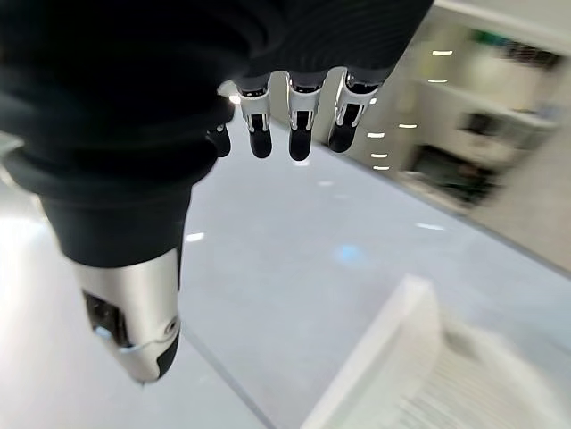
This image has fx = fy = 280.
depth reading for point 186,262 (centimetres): 62
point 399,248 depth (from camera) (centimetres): 55
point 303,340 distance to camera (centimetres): 48
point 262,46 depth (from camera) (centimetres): 7
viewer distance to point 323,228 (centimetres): 60
